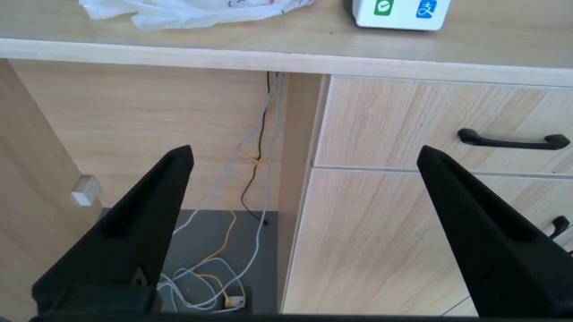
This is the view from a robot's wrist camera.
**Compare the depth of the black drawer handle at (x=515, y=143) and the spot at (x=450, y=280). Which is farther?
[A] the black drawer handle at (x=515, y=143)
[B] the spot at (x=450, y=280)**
[B] the spot at (x=450, y=280)

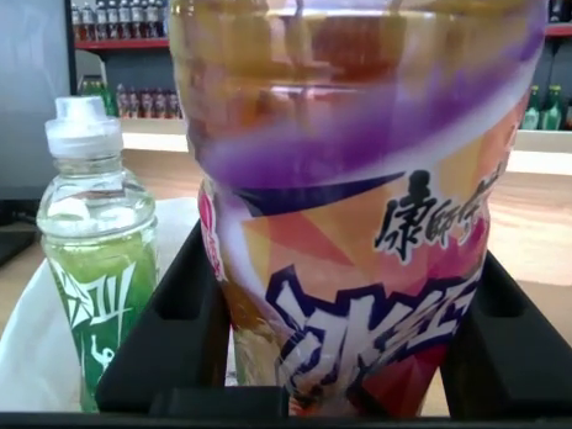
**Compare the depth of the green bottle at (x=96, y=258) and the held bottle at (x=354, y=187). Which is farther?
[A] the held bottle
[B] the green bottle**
[B] the green bottle

